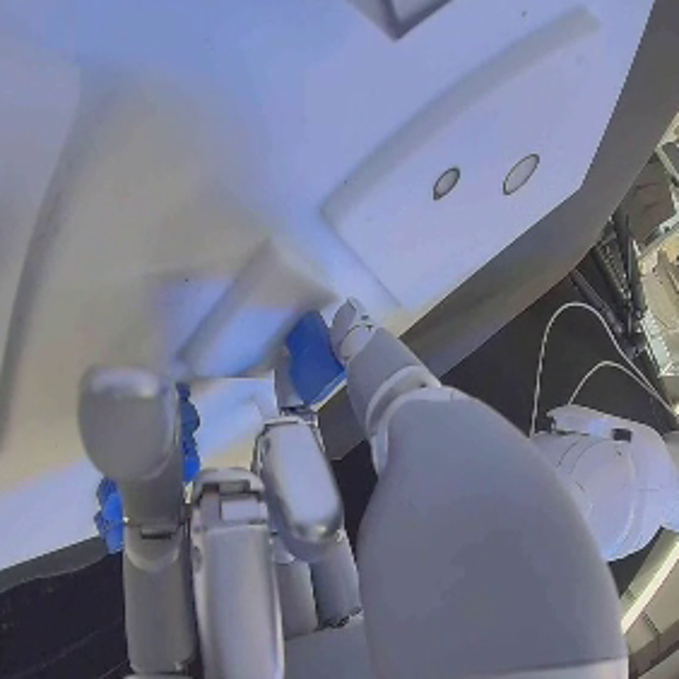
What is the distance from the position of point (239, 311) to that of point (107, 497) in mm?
109

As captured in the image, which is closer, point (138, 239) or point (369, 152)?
point (138, 239)

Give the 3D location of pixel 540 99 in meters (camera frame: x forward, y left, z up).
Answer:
(0.101, -0.072, 0.078)

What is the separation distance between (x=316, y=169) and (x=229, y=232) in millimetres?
27

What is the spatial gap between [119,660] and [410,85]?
2.705 feet

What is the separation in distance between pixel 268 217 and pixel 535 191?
6.14 inches

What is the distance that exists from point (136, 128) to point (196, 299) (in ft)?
0.169

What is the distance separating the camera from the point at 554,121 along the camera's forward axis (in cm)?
11.7

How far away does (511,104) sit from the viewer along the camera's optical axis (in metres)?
0.097

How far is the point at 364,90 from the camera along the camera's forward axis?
74mm

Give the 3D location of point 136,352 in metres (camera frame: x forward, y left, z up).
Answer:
(0.094, 0.065, -0.001)

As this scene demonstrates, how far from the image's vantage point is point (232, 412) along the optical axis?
0.182m

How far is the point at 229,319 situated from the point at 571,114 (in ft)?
0.531

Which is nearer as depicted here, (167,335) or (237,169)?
(237,169)

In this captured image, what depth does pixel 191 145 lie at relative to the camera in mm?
62

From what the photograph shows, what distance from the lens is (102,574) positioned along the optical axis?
52.0 centimetres

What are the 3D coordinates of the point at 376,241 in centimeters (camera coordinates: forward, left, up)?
(12.4, -1.4, 3.0)

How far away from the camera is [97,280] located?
6.8cm

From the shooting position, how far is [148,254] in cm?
7.4

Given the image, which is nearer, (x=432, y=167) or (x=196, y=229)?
(x=196, y=229)

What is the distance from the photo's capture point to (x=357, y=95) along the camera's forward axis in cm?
7.5

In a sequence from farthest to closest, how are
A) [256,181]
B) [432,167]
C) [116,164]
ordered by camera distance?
[432,167] > [256,181] > [116,164]

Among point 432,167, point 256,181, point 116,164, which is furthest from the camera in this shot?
point 432,167
